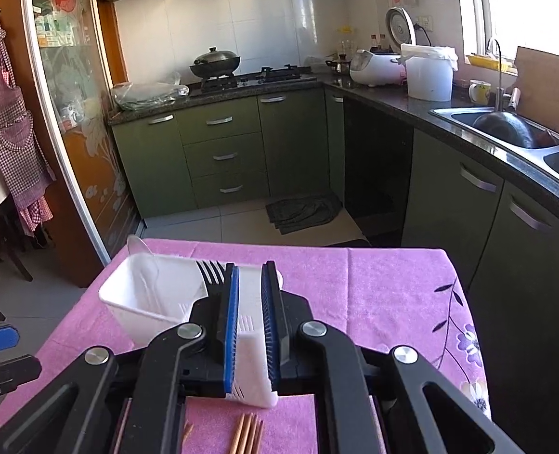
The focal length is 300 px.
The sink at 458,115 and the small table at 392,284: which one is nearer to the camera? Format: JSON
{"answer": "small table"}
The holder at 151,299 and the point at 352,304: which one is nearer to the camera? Format: JSON
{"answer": "holder at 151,299"}
The point at 164,372 and the point at 170,93: which one is nearer to the camera? Format: JSON
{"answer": "point at 164,372"}
